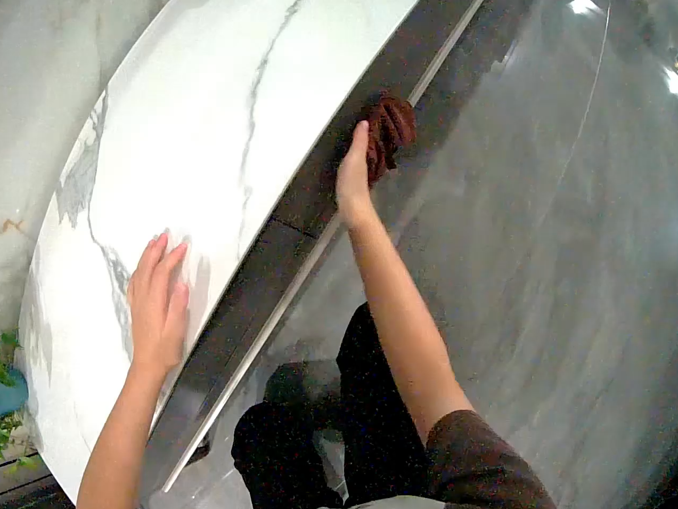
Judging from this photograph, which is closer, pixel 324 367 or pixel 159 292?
pixel 159 292

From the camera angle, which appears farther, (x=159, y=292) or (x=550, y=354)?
(x=550, y=354)

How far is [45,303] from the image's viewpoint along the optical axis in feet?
1.22

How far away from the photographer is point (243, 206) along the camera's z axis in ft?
0.98

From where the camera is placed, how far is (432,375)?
0.31 metres

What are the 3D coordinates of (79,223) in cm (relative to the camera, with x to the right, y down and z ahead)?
(-36.5, -5.4, 35.7)

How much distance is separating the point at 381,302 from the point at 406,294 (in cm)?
3.1

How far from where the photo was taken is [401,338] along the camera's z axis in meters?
0.34

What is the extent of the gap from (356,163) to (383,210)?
1.137 feet

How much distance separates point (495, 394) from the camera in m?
0.58

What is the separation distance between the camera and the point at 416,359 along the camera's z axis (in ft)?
1.06

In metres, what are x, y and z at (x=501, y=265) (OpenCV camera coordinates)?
(0.340, 0.017, 0.621)

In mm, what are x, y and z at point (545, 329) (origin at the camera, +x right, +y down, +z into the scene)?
(437, 143, 573)

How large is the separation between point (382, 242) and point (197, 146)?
23.0cm

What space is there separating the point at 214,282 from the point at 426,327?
8.87 inches

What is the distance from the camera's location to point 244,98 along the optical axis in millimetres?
314

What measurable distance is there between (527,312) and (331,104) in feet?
1.85

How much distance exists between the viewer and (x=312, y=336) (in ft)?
2.31

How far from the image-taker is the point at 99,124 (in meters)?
0.37

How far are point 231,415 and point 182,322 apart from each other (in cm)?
57.7
